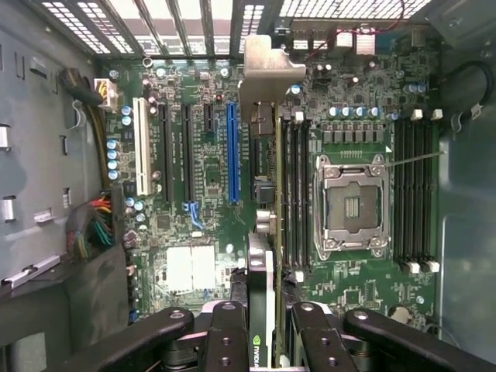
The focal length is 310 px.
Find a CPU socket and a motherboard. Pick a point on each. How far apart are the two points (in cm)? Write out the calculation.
CPU socket: pixel (350, 201), depth ≈ 29.8 cm
Motherboard: pixel (195, 176), depth ≈ 28.7 cm
Offset in the image plane ≈ 15.1 cm
Depth offset = 29.8 − 28.7 = 1.1 cm
Total distance = √(offset in the image plane² + depth offset²) = √(15.1² + 1.1²) = 15.1 cm
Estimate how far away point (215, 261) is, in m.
0.293
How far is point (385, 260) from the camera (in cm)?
30.7
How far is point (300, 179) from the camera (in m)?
0.293
